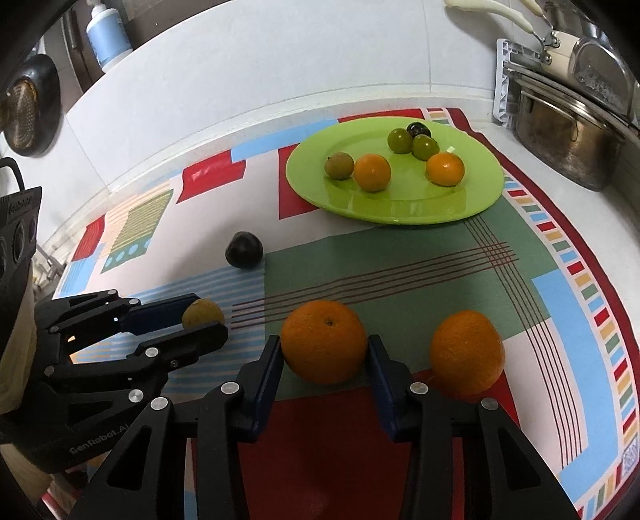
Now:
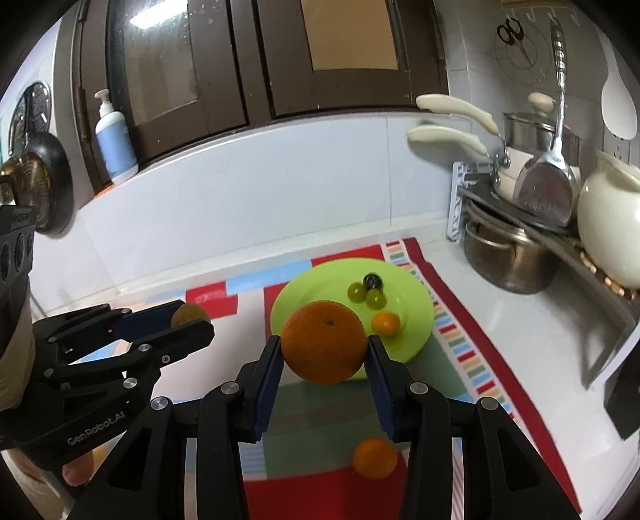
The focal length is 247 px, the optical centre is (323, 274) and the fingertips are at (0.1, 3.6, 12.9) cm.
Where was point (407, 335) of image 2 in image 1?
[473, 188]
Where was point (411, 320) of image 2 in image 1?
[475, 175]
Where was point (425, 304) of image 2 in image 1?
[489, 160]
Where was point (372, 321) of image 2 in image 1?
[427, 164]
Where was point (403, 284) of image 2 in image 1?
[457, 140]
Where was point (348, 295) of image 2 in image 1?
[388, 144]
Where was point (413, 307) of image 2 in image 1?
[474, 161]
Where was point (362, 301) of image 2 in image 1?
[407, 151]
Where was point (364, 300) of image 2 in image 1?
[409, 150]
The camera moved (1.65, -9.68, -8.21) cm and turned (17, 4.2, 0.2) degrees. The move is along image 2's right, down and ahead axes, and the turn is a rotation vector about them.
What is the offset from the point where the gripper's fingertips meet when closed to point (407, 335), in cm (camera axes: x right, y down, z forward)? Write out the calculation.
In image 1: (473, 188)
Lens distortion: too large to triangulate
Estimated depth ≈ 28.4 cm
Right of the camera ≈ 10.3 cm
Down from the camera ≈ 7.4 cm
Offset = (right, down, depth) - fingertips = (10.3, 7.4, 28.4) - (0.1, 3.6, 12.9) = (10.2, 3.8, 15.5) cm
Between the fingers? no
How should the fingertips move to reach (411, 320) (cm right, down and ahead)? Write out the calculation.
In image 1: (475, 175)
Lens distortion: too large to triangulate
Estimated depth ≈ 30.3 cm
Right of the camera ≈ 11.4 cm
Down from the camera ≈ 5.9 cm
Offset = (right, down, depth) - fingertips = (11.4, 5.9, 30.3) - (0.1, 3.6, 12.9) = (11.3, 2.3, 17.4) cm
Between the fingers? no
